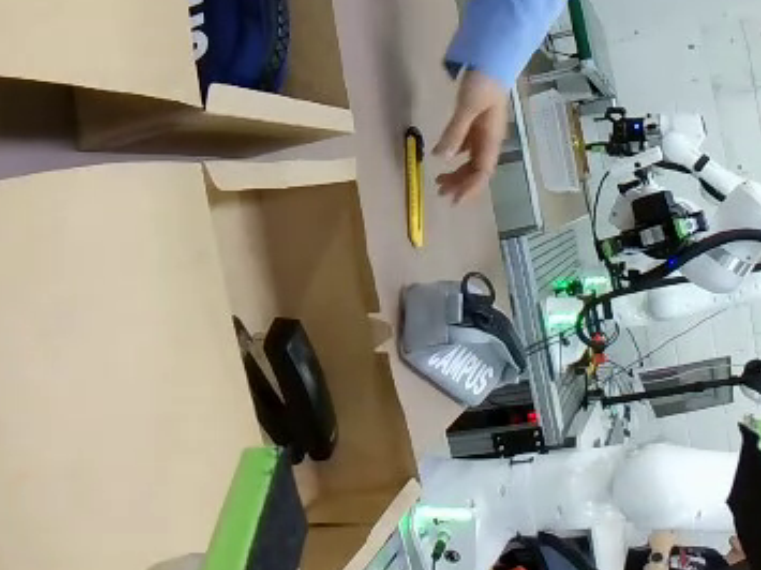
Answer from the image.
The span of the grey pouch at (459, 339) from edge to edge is 107 millimeters.
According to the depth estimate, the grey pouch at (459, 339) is 780 millimeters from the camera.
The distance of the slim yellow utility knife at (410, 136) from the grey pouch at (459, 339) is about 248 millimeters.
